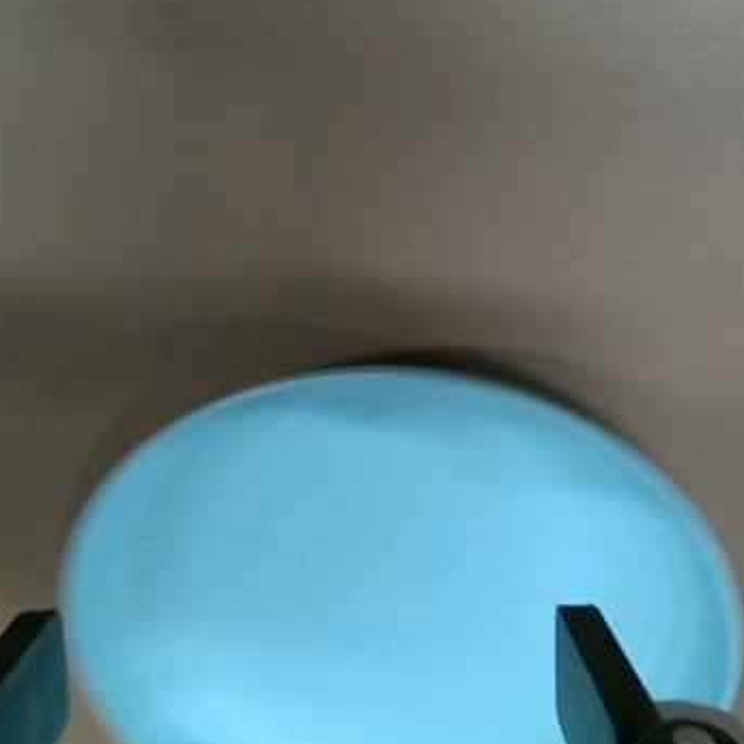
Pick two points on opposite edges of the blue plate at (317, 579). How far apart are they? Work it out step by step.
Actual size ≈ 19.9 cm
Opposite edges: (63, 597), (736, 597)
Size in pixels = 736 − 63 = 673 px
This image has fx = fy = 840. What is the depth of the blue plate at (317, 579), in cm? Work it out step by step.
Distance from the camera = focal length × actual size / size in pixels = 840 × 19.9 / 673 = 24.8 cm
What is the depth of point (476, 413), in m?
0.231
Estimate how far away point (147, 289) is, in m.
0.228
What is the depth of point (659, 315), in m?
0.217
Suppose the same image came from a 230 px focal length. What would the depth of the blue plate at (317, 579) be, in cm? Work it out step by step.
Distance from the camera = focal length × actual size / size in pixels = 230 × 19.9 / 673 = 6.8 cm
